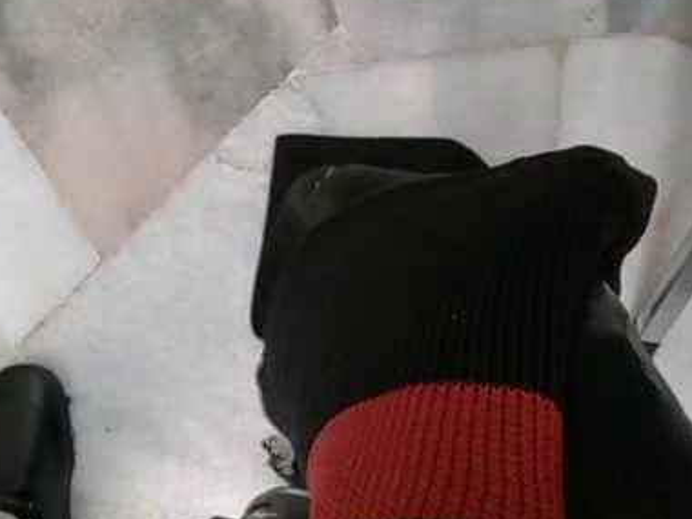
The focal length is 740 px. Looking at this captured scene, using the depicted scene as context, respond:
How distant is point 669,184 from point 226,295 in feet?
1.324

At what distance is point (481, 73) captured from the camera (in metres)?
0.663

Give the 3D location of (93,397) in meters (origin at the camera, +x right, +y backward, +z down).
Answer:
(-0.218, -0.659, 0.122)

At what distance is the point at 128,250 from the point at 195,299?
7.3cm

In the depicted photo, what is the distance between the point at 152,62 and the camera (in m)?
0.683

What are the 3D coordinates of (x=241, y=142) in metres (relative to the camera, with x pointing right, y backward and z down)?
(-0.090, -0.671, -0.101)

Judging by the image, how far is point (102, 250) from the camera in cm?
67.0

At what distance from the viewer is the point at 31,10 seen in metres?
0.694

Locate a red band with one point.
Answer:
(445, 468)

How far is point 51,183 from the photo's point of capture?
67.8 centimetres

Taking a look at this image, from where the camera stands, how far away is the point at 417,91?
0.666m

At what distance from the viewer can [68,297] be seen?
26.30 inches

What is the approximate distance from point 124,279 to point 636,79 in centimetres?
48.5

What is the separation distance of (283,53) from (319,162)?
0.338 feet

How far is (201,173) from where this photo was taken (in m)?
0.671
